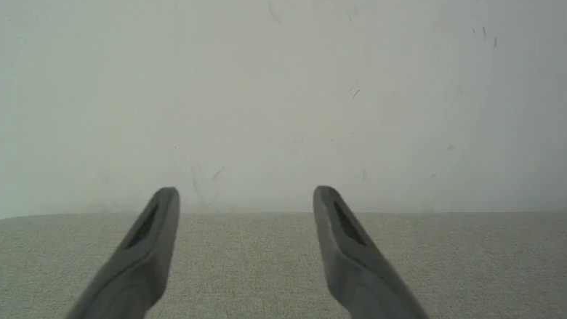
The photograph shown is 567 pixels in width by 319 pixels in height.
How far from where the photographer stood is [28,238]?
39.0 centimetres

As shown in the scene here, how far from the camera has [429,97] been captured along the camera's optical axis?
1.702ft

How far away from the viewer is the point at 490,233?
15.32 inches

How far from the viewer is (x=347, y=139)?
544 millimetres

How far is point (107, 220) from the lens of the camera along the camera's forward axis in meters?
0.43

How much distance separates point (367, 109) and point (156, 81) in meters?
0.30

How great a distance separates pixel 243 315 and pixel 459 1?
44.9cm

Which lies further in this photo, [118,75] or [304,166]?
[304,166]

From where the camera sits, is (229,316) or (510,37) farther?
(510,37)

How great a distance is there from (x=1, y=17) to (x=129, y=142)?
9.22 inches

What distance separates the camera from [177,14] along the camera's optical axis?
44.9 centimetres

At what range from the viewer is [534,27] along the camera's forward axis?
1.577ft

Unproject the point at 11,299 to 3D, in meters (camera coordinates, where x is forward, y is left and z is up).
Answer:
(0.295, 0.235, -0.123)

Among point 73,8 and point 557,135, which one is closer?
point 73,8

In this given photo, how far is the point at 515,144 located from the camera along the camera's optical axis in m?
0.56

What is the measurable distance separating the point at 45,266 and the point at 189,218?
0.15 metres

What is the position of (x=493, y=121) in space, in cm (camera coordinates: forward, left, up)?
(54.1, -30.9, 5.6)

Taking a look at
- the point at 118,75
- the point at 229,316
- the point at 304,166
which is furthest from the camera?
the point at 304,166

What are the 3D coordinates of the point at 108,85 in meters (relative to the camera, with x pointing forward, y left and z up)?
(0.488, 0.248, 0.105)

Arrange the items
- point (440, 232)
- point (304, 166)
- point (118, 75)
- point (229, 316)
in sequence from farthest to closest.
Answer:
point (304, 166), point (118, 75), point (440, 232), point (229, 316)

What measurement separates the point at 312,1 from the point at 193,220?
31.1 cm

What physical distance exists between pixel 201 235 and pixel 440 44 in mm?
393

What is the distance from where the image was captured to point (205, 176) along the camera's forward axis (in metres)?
0.56
